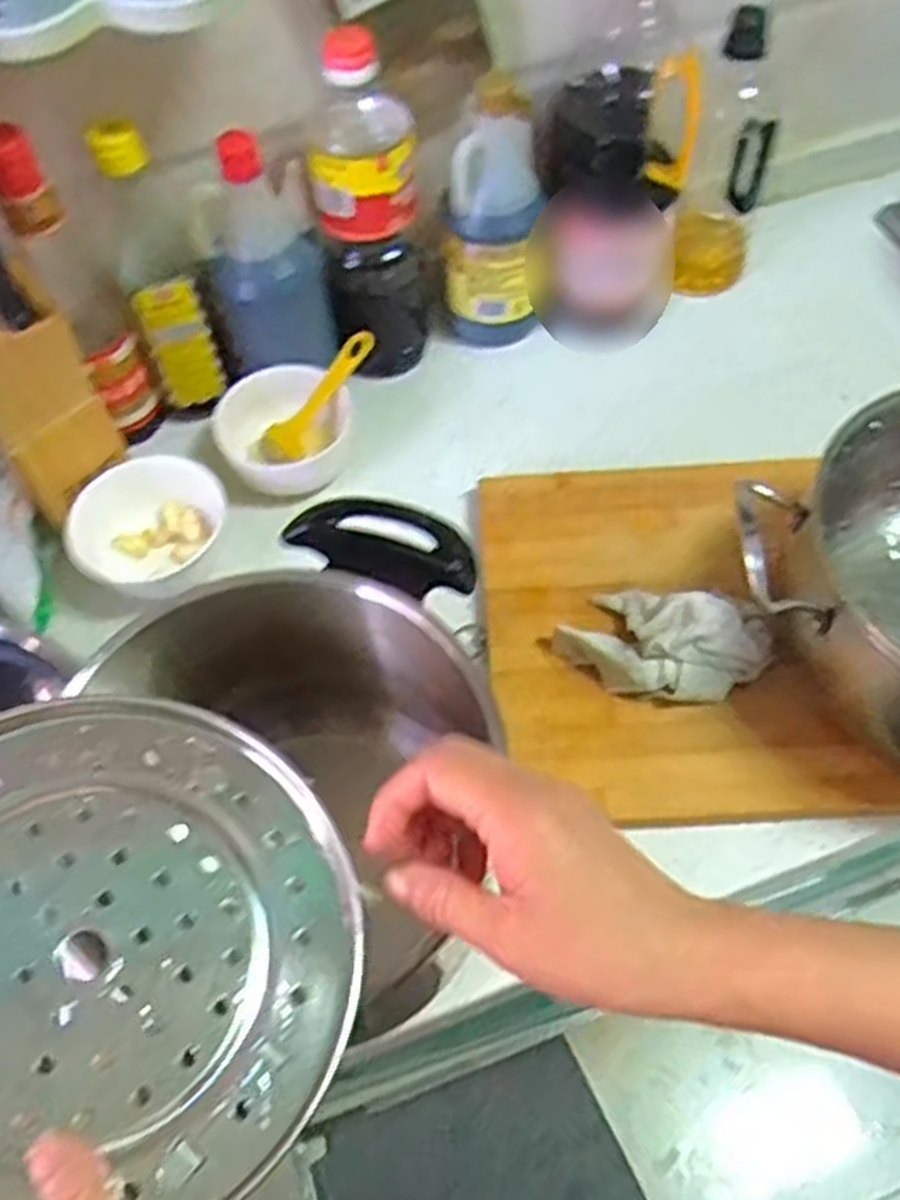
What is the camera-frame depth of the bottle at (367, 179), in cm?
73.7
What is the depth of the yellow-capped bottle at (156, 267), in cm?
73.4
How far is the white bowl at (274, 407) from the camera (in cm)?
75.2
